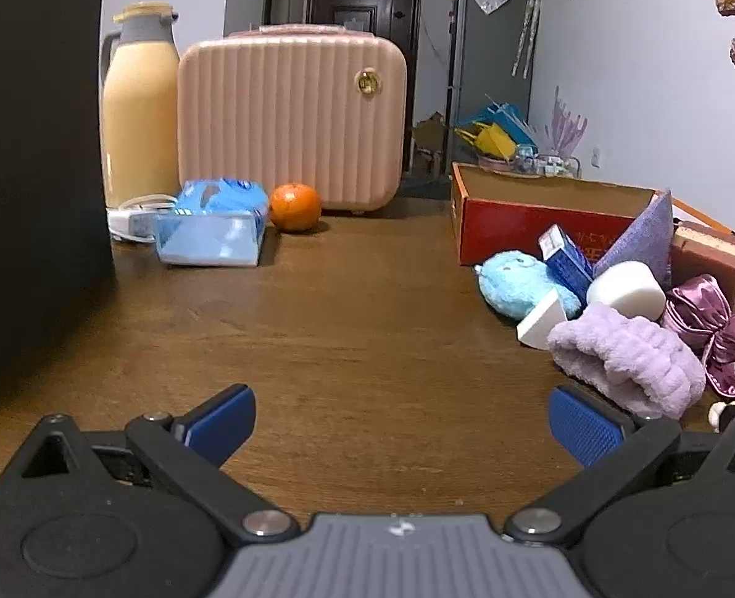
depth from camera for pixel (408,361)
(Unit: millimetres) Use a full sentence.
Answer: The depth of pixel (408,361) is 306 mm.
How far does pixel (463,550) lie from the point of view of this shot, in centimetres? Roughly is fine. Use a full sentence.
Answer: The estimated depth of pixel (463,550) from the camera is 5 cm.
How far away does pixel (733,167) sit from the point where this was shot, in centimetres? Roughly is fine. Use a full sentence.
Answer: The camera sees pixel (733,167) at a depth of 91 cm.
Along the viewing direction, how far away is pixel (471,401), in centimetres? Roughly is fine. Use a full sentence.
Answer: In this image, the depth of pixel (471,401) is roughly 27 cm.
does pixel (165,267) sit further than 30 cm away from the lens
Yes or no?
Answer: yes
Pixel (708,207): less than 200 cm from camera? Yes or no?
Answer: yes
